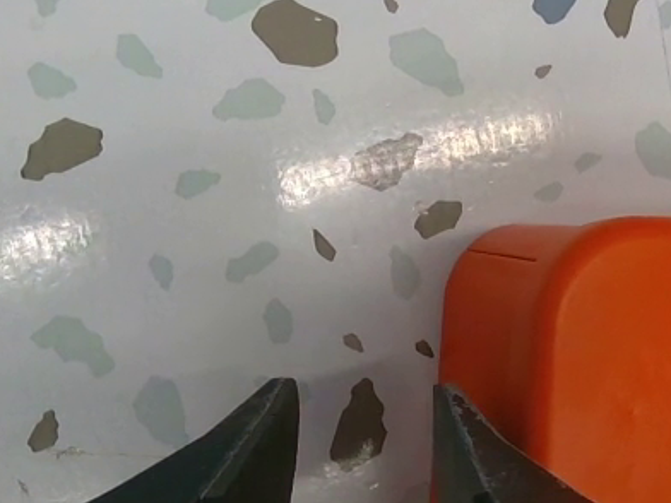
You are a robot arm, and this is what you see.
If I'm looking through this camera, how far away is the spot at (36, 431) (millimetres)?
The camera is separated from the spot at (36, 431) by 164 millimetres.
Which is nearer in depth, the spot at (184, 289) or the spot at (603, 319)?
Between the spot at (184, 289) and the spot at (603, 319), the one more in the foreground is the spot at (603, 319).
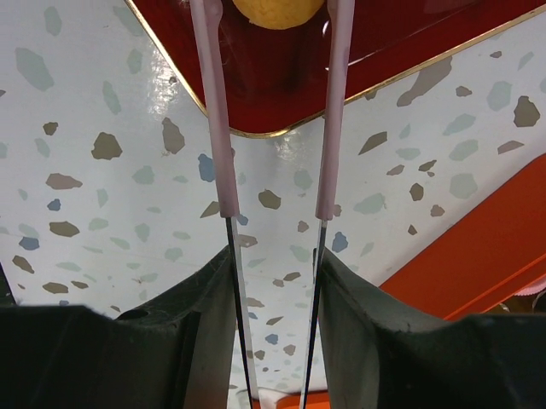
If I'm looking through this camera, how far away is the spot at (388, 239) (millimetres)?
The camera is separated from the spot at (388, 239) by 232 millimetres.
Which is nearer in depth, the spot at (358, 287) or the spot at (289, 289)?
Between the spot at (358, 287) and the spot at (289, 289), the one more in the foreground is the spot at (358, 287).
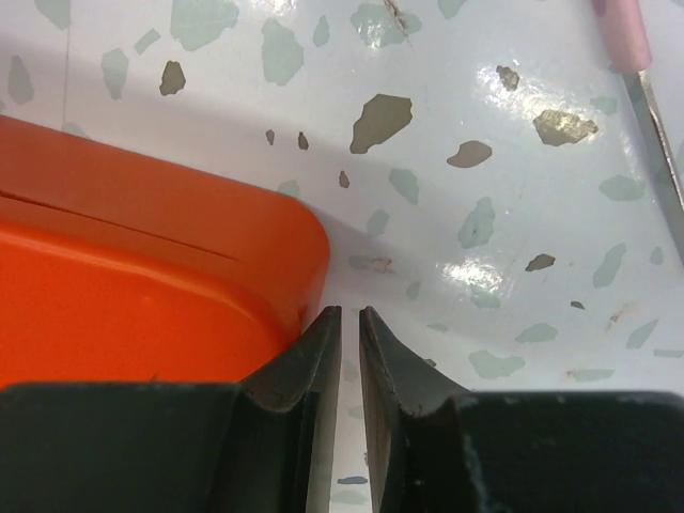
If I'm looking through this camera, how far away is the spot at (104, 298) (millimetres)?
The camera is separated from the spot at (104, 298) by 106 millimetres.
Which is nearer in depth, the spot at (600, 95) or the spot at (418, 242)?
Between the spot at (600, 95) and the spot at (418, 242), the one more in the foreground is the spot at (600, 95).
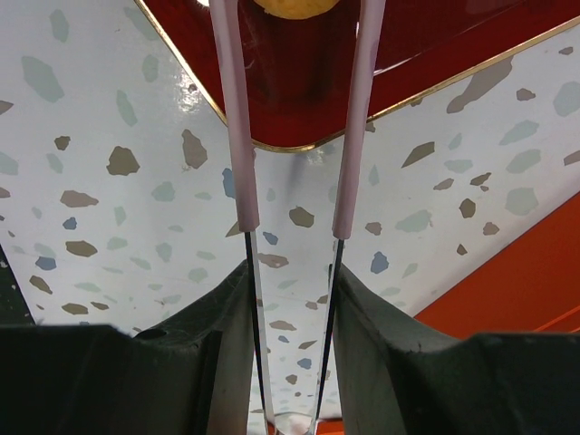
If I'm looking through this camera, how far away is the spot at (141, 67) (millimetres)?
The camera is separated from the spot at (141, 67) by 149 millimetres.
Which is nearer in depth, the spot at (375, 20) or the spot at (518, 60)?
Between the spot at (375, 20) and the spot at (518, 60), the one more in the foreground is the spot at (375, 20).
